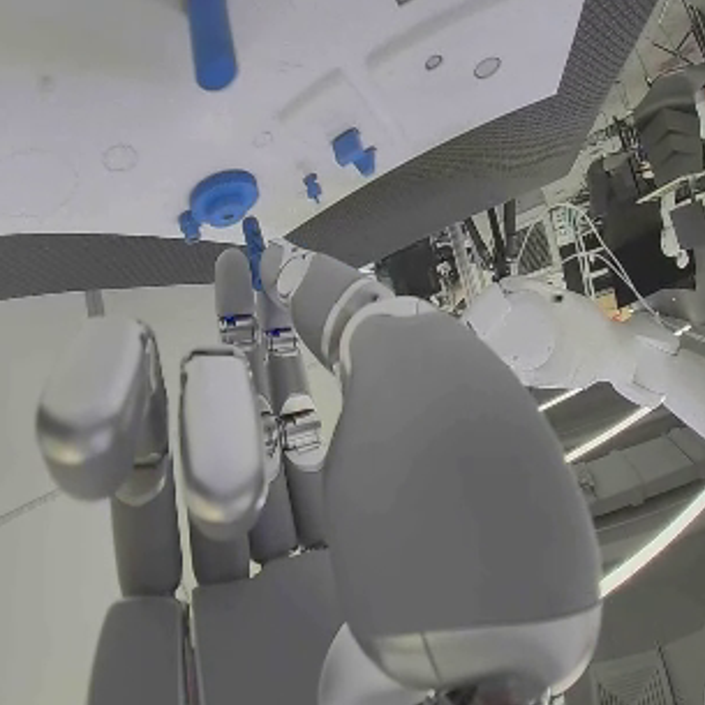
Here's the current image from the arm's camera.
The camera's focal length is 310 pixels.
Tell me the distance from the viewpoint to the surface at (x=130, y=162). about 0.158 m
Please tell me the depth of the surface at (x=484, y=70) as seen from the camera. about 0.193 m
How far is the surface at (x=188, y=266) from me, looking through this camera? about 0.363 m
